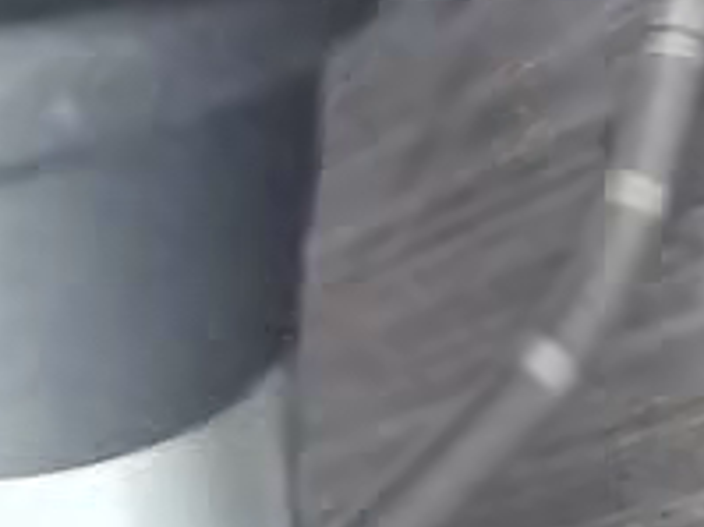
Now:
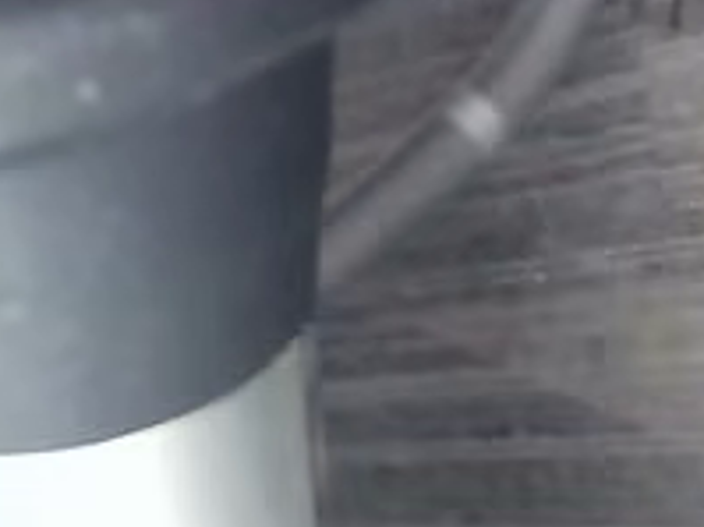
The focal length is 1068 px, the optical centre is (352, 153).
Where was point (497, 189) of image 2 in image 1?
[580, 441]
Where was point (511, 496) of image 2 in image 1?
out of view
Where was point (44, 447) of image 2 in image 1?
on the gripper
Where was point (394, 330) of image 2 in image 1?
out of view
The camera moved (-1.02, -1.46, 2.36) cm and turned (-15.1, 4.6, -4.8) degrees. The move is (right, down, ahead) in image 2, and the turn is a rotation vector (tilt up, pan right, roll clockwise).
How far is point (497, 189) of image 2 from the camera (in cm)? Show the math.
In image 1: (580, 441)
Lens distortion: small
With the camera's turn undone = (580, 441) rotated by (15.1, -4.6, 4.8) degrees = (473, 165)
Disparity in x = 473 − 497 = -24 px
Pixels from centre = 473 − 352 = 121 px
Depth = (focal length × move right − pixels from centre × move ahead) / disparity = (1068 × (-1.02) − 121 × 2.36) / (-24) = (-1089.36 − 285.56) / (-24) = -1374.92 / (-24) = 57.3 cm
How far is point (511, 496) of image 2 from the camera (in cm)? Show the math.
In image 1: out of view, so can't triangulate
Depth by eye ≈ 59.8 cm
